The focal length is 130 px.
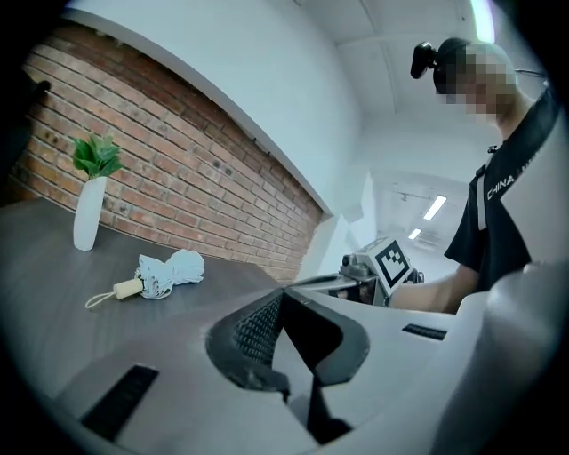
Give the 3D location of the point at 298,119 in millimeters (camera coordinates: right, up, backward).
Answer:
(83, 646, -690)

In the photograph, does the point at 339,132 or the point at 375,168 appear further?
the point at 375,168

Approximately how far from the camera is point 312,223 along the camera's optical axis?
1.331 m

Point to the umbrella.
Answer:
(169, 272)

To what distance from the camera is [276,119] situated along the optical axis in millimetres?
589

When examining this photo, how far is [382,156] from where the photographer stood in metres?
1.281

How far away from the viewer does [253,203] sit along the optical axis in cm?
78.5

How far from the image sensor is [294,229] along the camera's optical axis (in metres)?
1.140

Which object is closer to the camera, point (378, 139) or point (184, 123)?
point (184, 123)

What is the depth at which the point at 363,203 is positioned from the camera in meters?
1.322

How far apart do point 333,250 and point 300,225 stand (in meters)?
0.479

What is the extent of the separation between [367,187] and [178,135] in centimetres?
171.1

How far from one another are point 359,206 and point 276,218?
2.965 ft

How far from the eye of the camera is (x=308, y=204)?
120.9cm

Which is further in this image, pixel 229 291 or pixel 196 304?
pixel 229 291

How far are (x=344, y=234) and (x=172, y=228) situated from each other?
152.8 centimetres

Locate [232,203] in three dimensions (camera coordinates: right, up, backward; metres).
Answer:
(-0.280, 0.116, -0.689)

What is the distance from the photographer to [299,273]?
52.54 inches
